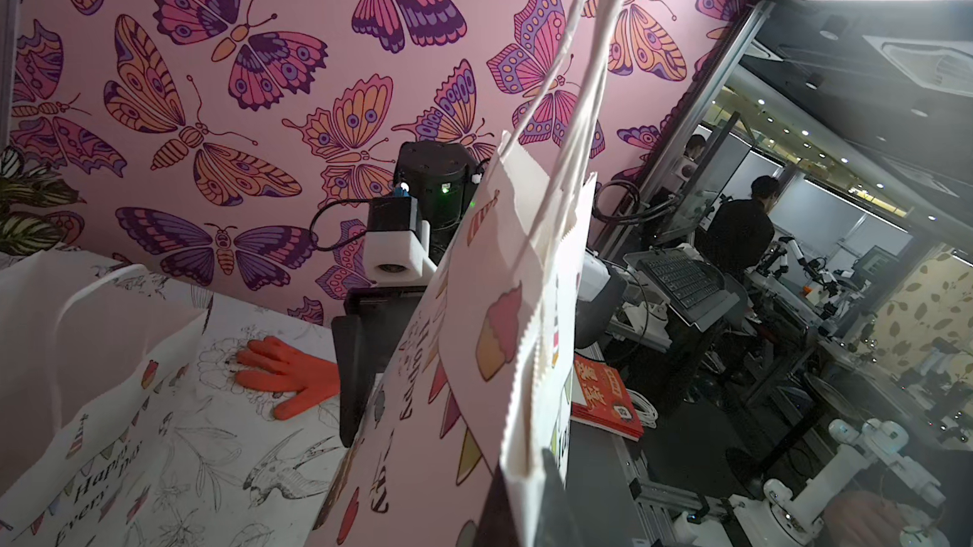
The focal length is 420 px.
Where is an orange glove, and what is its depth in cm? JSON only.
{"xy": [283, 369], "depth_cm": 68.5}
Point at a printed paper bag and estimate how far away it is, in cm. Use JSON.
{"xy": [32, 355], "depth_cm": 37.4}
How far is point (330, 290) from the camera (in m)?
0.827
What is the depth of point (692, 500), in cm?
87.0
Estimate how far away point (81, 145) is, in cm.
66.2
